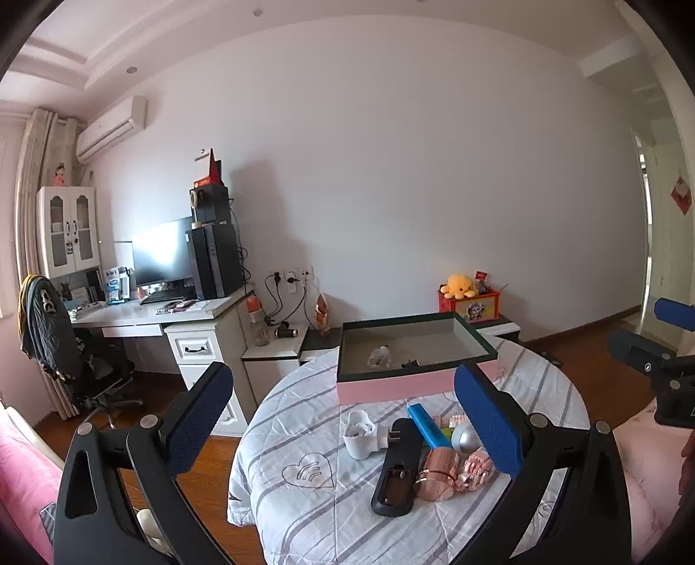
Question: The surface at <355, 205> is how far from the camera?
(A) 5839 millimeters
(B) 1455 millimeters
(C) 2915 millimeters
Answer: (B) 1455 millimeters

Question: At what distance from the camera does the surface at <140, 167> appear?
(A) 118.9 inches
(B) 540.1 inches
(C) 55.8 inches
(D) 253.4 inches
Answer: (C) 55.8 inches

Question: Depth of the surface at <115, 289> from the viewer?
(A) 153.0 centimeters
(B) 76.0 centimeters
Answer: (A) 153.0 centimeters

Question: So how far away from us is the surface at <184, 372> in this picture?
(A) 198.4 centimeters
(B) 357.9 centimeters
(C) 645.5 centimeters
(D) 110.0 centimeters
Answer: (D) 110.0 centimeters

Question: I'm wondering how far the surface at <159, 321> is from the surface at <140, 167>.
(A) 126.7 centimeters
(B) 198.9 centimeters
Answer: (A) 126.7 centimeters

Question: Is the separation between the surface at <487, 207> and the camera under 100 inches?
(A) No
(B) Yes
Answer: (B) Yes

